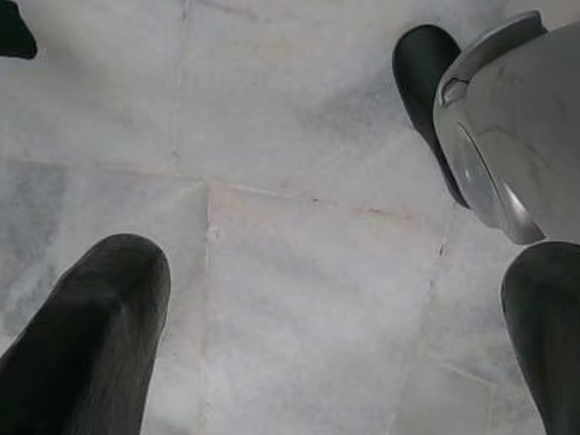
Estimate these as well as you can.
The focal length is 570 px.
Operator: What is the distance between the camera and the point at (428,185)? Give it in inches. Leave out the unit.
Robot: 23.0
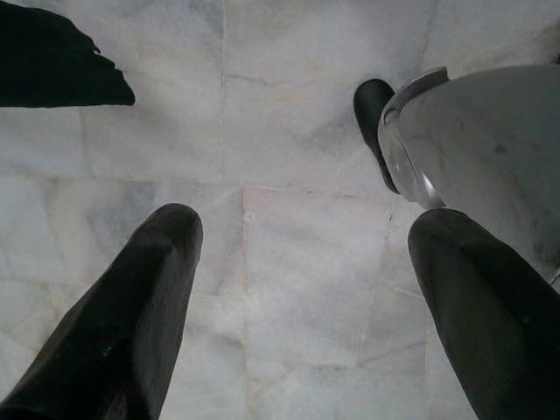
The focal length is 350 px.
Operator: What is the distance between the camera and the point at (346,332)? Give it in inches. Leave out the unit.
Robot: 26.8
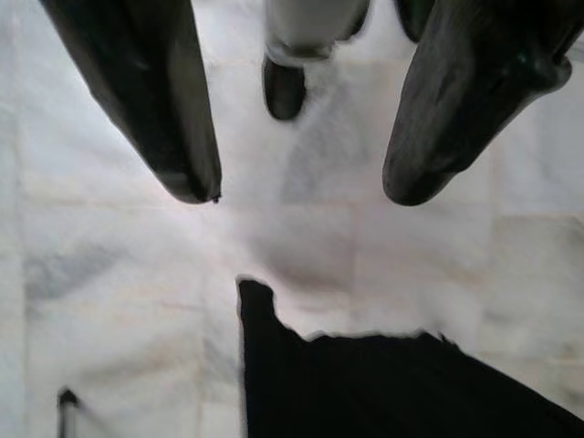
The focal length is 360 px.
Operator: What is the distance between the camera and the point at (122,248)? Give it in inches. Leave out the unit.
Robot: 24.7
